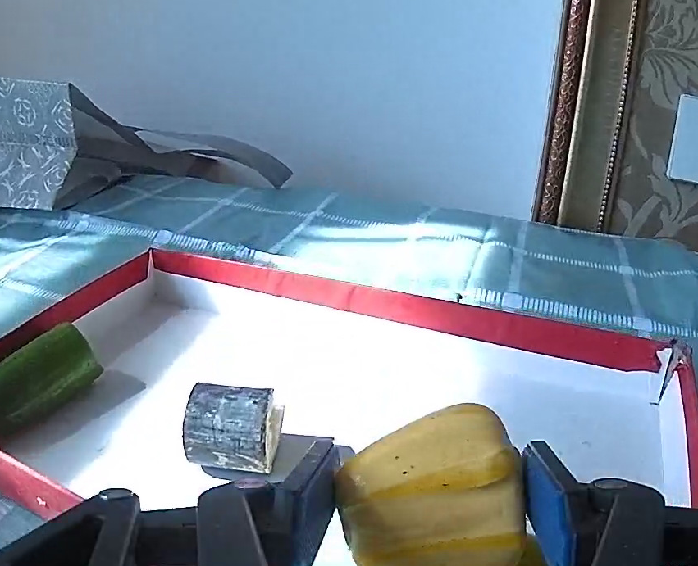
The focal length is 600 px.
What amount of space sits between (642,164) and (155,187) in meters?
0.493

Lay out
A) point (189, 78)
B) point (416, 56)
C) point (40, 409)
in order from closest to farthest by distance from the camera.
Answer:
point (40, 409)
point (416, 56)
point (189, 78)

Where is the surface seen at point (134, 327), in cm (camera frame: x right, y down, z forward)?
(-12.6, 2.5, 34.4)

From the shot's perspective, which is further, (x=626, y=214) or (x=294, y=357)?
(x=626, y=214)

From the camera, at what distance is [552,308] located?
1.291 feet

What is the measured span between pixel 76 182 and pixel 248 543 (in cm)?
52.5

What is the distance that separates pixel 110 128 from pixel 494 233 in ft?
1.246

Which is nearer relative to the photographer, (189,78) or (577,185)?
(577,185)

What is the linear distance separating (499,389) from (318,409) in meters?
0.091

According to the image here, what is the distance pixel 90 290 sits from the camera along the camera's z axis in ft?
1.065

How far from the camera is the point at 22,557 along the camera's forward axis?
0.227ft

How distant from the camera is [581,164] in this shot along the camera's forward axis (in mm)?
579

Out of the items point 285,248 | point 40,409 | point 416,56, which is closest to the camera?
point 40,409

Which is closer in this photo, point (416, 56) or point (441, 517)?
point (441, 517)

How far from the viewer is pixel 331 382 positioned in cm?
30.3

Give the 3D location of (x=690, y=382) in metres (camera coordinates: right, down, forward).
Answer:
(0.156, 0.045, 0.249)

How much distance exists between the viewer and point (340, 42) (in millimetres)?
663

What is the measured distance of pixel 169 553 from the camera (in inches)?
3.39

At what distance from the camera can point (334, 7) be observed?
2.137 feet

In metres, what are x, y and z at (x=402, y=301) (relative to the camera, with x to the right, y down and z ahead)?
(0.028, 0.010, 0.328)

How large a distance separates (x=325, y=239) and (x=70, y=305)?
22.6 cm

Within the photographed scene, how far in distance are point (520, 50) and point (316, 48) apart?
233mm

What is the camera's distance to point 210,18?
70.6 cm
